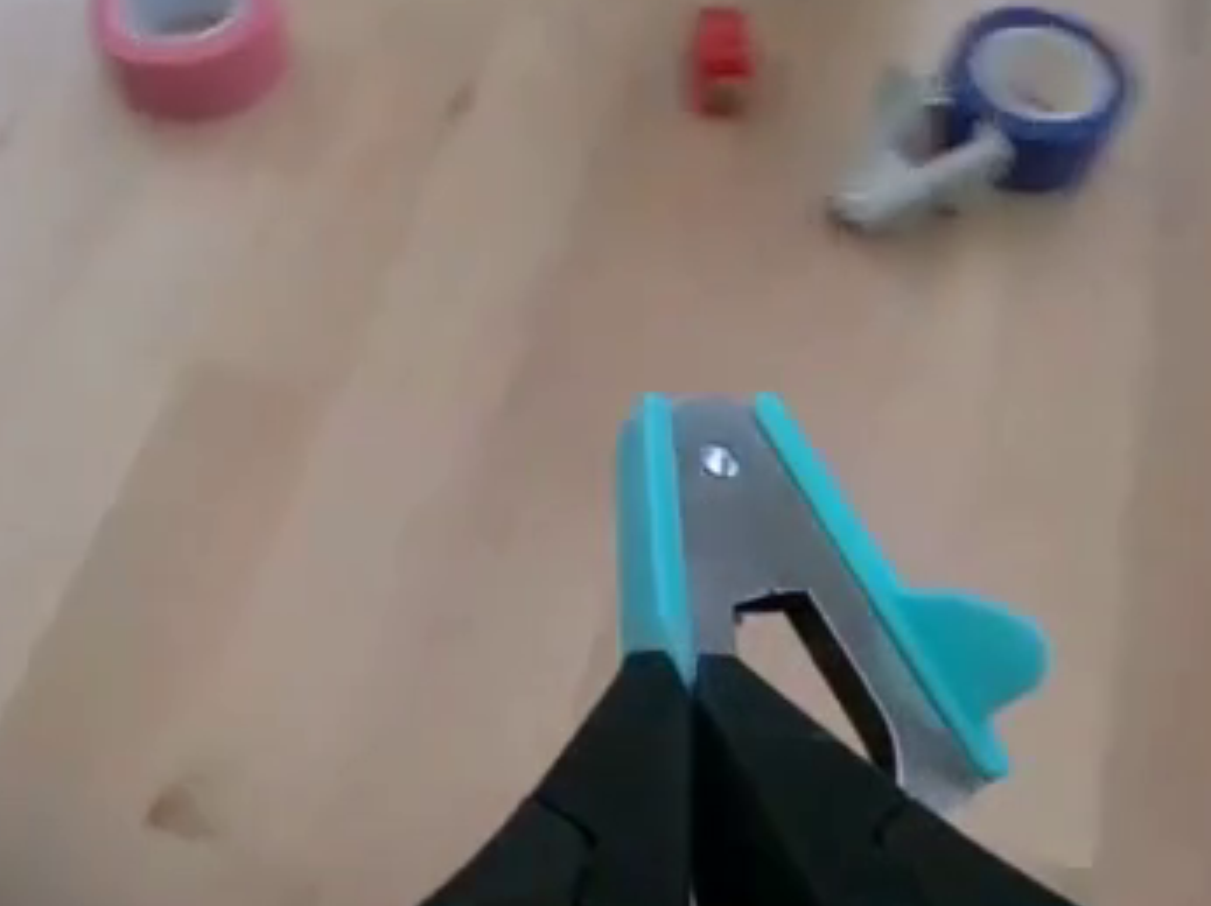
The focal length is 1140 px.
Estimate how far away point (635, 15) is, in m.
0.412
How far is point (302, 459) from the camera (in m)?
0.328
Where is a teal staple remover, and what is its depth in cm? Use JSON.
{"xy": [747, 540], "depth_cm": 12.8}
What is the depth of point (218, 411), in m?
0.334
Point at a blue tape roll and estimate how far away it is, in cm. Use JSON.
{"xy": [1034, 68], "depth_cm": 37.8}
